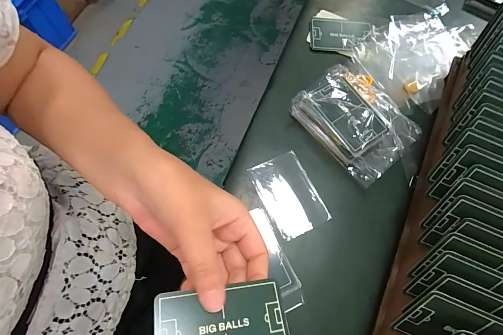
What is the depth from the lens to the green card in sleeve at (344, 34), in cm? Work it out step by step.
Edge pixels: (309, 23), (370, 31)
Real span across the view ≈ 8.1 cm
Apparent span = √((370 − 309)² + (31 − 23)²) = 62 px
Focal length ≈ 280 px
Depth = focal length × real span ÷ apparent span = 280 × 8.1 ÷ 62 = 36.6 cm
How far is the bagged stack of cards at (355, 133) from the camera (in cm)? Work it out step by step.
Edge pixels: (317, 81), (396, 161)
Real span across the view ≈ 12.4 cm
Apparent span = √((396 − 317)² + (161 − 81)²) = 112 px
Depth = focal length × real span ÷ apparent span = 280 × 12.4 ÷ 112 = 31.0 cm
